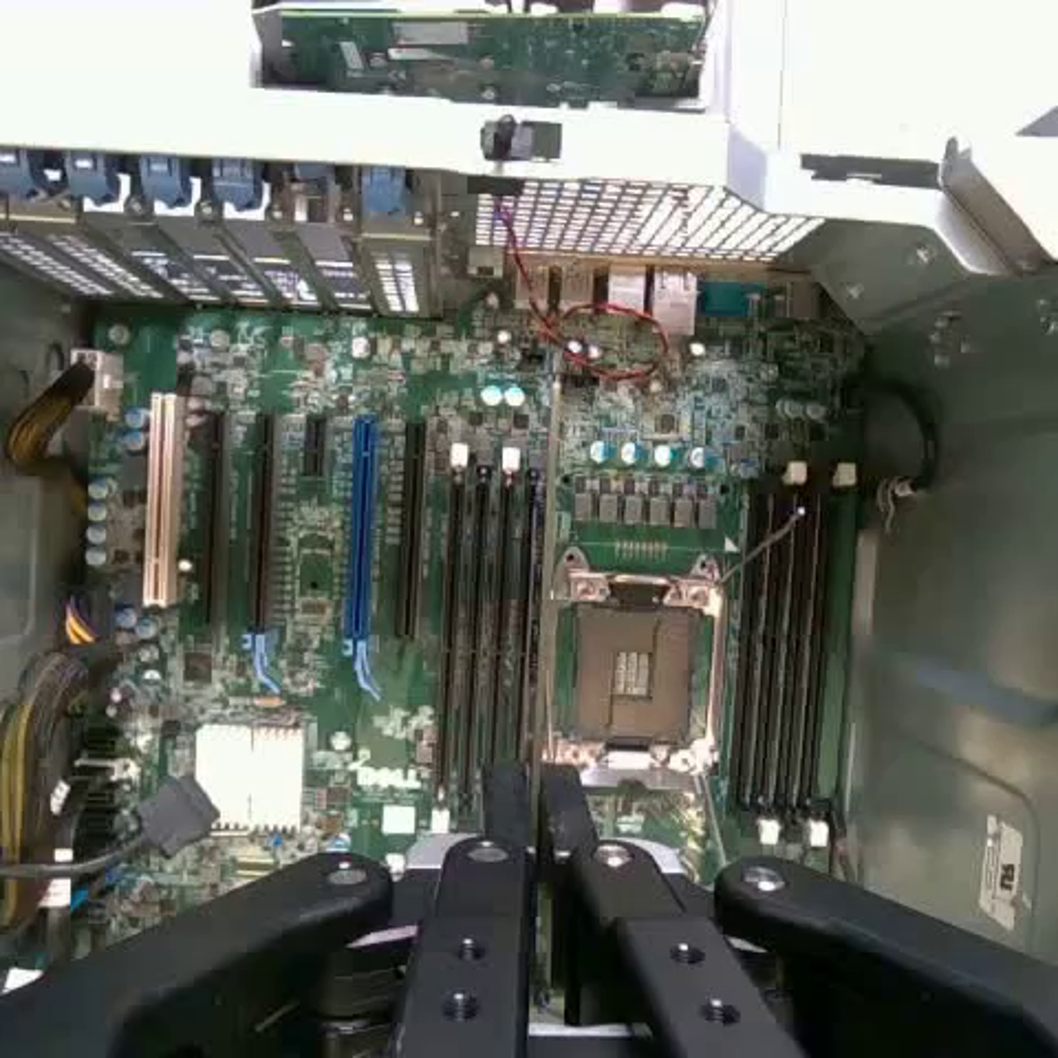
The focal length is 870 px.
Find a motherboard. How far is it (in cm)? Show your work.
Location: (402, 556)
Edges: (76, 627), (833, 596)
Apparent span = √((833 − 76)² + (627 − 596)²) = 758 px
True span ≈ 30.3 cm
Depth = focal length × true span / apparent span = 870 × 30.3 / 758 = 34.8 cm
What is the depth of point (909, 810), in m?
0.319
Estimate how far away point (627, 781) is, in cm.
36.2
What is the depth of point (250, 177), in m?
0.236
